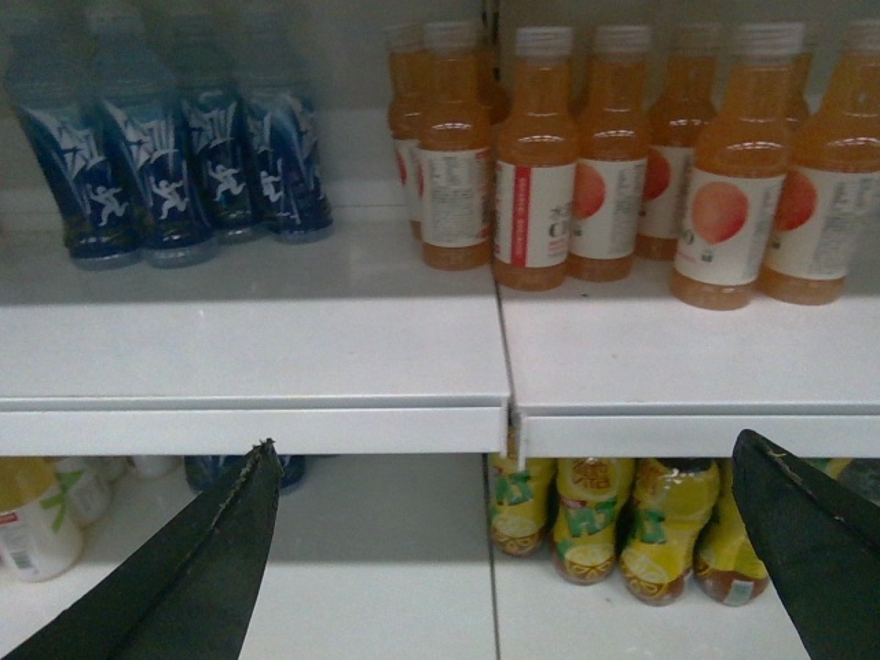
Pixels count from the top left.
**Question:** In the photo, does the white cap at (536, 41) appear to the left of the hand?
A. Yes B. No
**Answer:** B. No

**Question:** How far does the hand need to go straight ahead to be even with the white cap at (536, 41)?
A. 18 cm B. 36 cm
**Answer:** B. 36 cm

